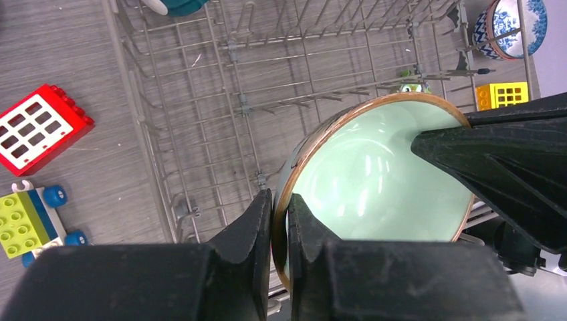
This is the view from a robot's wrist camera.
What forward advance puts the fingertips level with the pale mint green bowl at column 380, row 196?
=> 18 mm
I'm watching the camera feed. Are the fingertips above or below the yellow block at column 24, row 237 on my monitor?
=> above
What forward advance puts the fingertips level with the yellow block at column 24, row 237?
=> 53 mm
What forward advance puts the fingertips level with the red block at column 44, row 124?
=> 169 mm
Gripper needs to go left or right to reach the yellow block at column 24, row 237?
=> left
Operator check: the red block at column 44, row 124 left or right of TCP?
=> left
